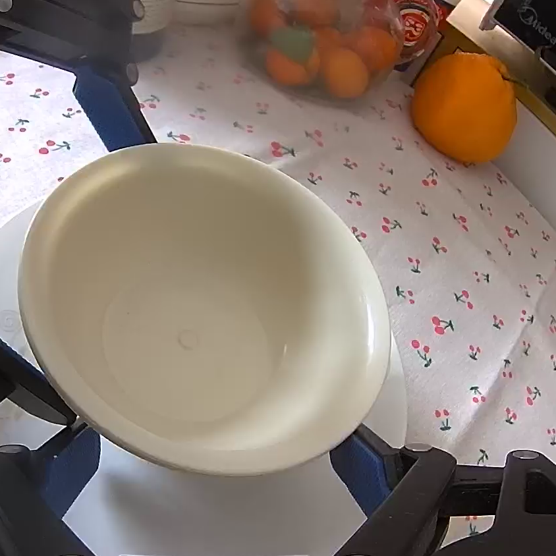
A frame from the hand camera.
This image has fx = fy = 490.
Jaw opening for the tilted bowl near (x=201, y=306) (cm)? Tell me briefly.
About 10.0 cm.
Range to the tilted bowl near (x=201, y=306) (cm)? Answer in a sentence.
It's 15.7 cm away.
